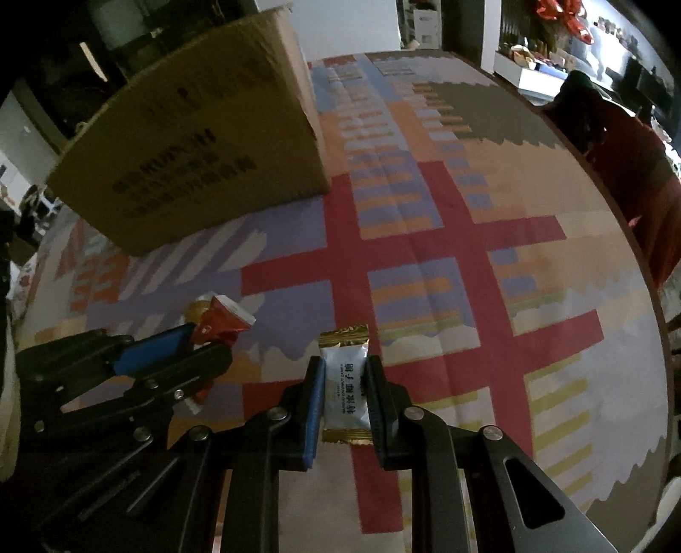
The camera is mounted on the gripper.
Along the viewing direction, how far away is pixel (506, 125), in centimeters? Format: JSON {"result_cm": 21.8}
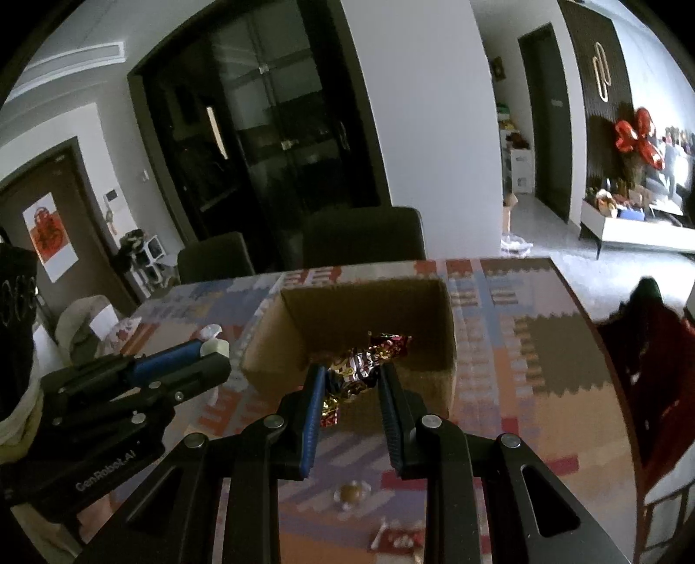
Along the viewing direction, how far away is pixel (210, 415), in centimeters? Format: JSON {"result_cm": 40.1}
